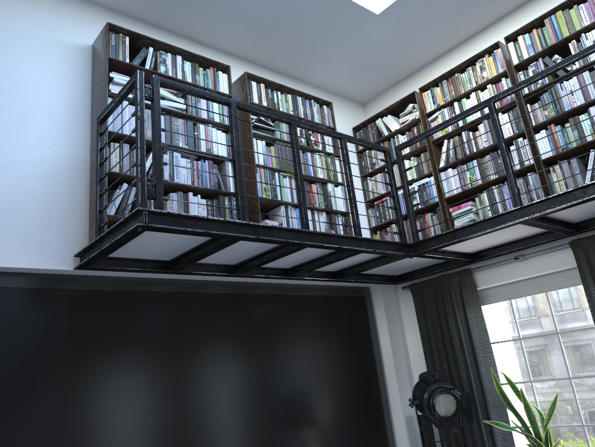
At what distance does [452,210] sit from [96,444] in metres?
3.26

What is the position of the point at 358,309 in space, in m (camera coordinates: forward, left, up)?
(4.93, -0.59, -1.02)

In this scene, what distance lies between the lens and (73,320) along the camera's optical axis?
3229mm

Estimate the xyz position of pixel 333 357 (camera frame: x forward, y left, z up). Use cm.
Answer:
(452, -31, -136)

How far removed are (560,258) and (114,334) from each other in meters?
3.37

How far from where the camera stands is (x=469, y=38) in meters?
4.97

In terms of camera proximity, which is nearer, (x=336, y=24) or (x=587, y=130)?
(x=587, y=130)

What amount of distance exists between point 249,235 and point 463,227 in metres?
1.63

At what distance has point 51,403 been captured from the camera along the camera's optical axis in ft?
9.85

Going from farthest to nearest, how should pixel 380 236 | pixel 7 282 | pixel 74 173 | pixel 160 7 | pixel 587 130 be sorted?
pixel 380 236
pixel 160 7
pixel 587 130
pixel 74 173
pixel 7 282

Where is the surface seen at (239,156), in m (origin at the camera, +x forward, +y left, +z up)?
(3.17, 0.36, 0.29)

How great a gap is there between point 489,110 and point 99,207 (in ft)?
8.89

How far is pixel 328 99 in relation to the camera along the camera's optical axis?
18.1ft

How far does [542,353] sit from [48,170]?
3.99 m

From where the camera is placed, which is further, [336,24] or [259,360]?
[336,24]

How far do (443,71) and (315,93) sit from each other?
1.30 metres

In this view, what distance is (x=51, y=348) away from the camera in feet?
10.2

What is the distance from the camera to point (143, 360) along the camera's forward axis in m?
3.43

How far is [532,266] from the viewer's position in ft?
13.8

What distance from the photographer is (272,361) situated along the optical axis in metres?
4.09

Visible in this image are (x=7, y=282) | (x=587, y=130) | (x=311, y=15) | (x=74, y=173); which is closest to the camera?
(x=7, y=282)

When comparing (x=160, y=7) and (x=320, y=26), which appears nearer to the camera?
(x=160, y=7)

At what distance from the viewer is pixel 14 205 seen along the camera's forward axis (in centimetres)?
311
